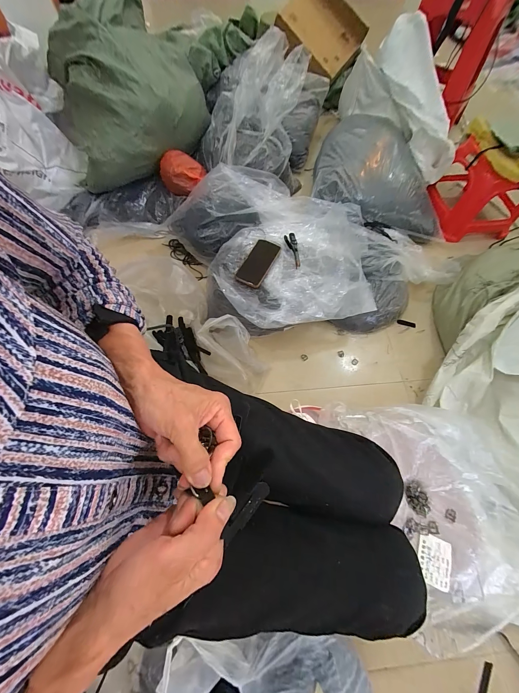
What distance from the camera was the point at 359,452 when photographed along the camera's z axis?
0.335 m

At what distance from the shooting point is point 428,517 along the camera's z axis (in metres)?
0.509

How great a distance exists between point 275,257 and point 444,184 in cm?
120.4

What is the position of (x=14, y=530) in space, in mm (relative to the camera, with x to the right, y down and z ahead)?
(-128, 96, 138)

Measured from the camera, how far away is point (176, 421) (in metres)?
0.213

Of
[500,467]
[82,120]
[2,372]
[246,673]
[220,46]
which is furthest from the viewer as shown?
[220,46]

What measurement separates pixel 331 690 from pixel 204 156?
4.952 ft

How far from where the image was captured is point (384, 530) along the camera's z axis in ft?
0.988

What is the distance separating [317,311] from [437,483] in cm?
46.8

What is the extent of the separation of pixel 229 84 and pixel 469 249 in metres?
1.220

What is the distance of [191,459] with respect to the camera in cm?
20.5

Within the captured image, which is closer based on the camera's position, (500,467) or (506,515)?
(506,515)

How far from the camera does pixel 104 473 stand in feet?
0.622

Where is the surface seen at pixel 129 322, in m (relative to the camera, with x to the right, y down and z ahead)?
(-0.132, -0.024, 0.270)

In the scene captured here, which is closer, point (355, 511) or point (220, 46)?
point (355, 511)

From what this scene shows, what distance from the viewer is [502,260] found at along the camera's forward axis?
83.9 cm

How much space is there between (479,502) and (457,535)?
85 millimetres

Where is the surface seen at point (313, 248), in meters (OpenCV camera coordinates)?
(0.169, -0.306, 0.832)

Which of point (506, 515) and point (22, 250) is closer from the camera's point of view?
point (22, 250)

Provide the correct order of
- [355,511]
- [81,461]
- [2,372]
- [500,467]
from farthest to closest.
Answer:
1. [500,467]
2. [355,511]
3. [81,461]
4. [2,372]

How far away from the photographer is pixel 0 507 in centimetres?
13.3

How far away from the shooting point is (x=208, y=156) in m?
1.076

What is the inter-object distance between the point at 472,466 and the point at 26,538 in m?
0.759
